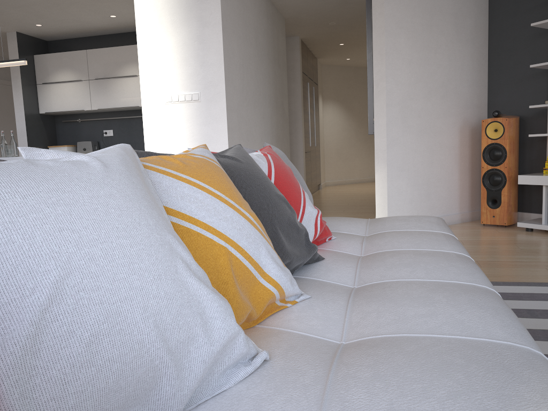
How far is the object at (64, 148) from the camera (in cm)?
681.6
